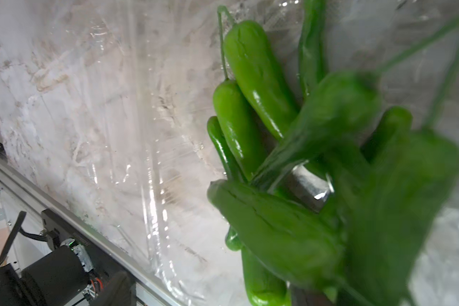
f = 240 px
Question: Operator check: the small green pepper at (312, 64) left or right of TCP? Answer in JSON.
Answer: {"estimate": "right"}

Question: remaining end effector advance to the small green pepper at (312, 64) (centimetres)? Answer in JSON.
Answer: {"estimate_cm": 6.0}

